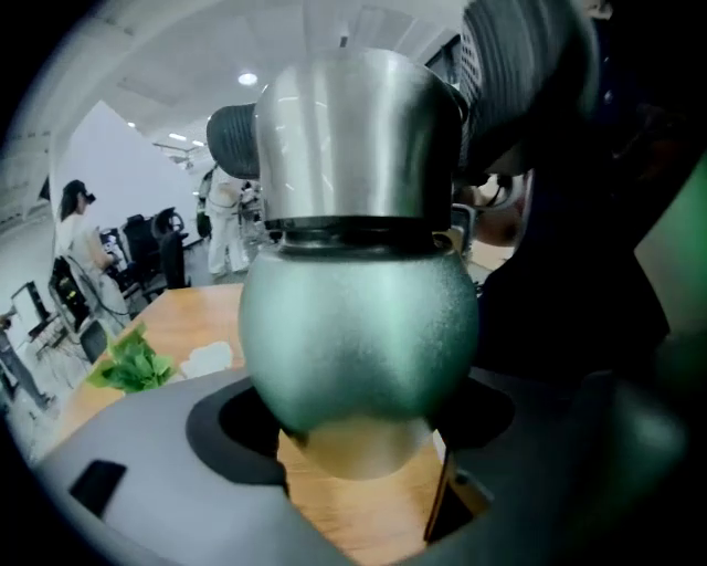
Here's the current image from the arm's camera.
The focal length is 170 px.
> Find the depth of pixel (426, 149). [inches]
It's 1.5 inches away.
